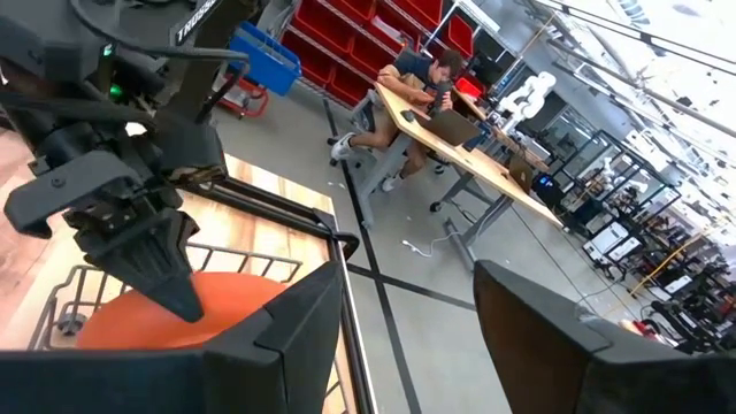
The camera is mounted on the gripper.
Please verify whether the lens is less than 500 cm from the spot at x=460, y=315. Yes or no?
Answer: yes
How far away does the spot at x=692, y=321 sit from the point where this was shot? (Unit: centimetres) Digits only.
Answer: 209
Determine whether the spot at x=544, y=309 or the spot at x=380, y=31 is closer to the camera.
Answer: spot at x=544, y=309
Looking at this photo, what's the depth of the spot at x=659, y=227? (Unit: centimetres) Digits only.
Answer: 477
